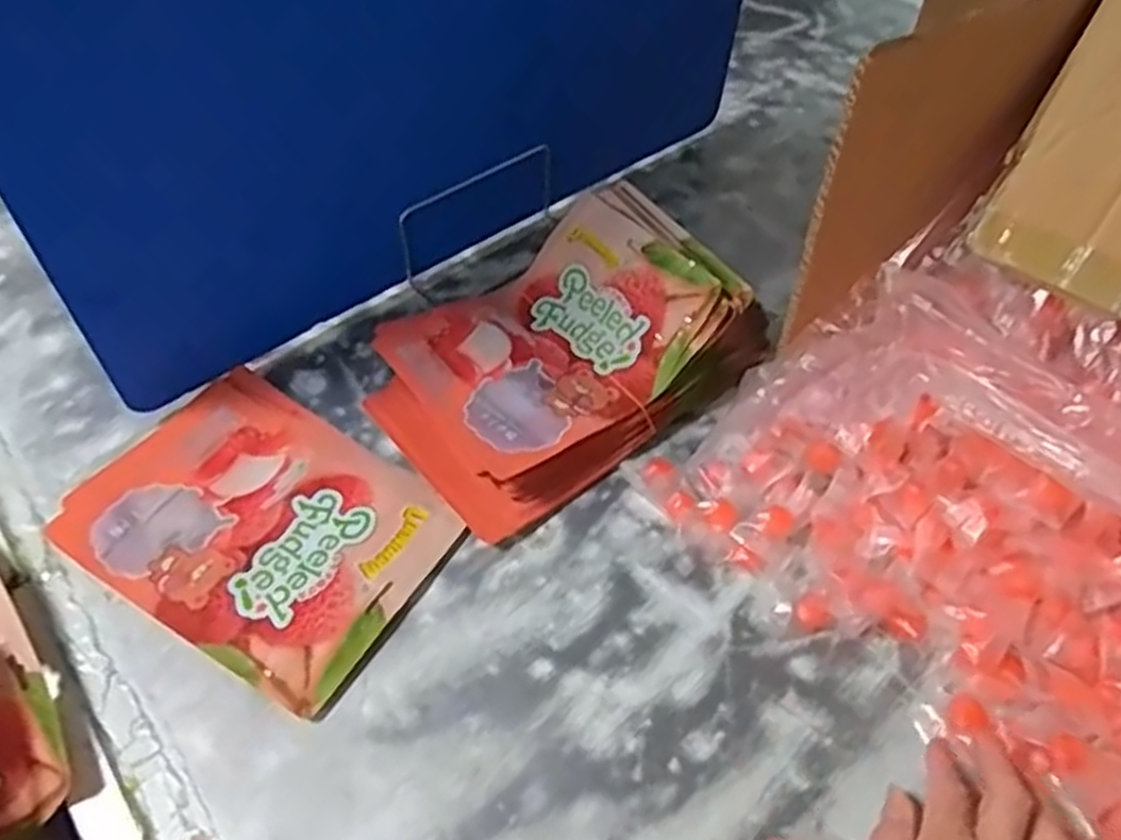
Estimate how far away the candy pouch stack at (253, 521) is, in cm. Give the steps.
Edges: (113, 460), (378, 641)
True span: about 20.9 cm
Span in the image = sqrt((378 - 113)^2 + (641 - 460)^2) = 321 px
Focal length: about 850 px
Distance = focal length * true span / span in the image = 850 * 20.9 / 321 = 55.3 cm
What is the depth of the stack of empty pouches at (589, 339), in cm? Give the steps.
Edges: (411, 464), (712, 252)
True span: about 26.0 cm
Span in the image = sqrt((712 - 411)^2 + (464 - 252)^2) = 368 px
Distance = focal length * true span / span in the image = 850 * 26.0 / 368 = 60.1 cm
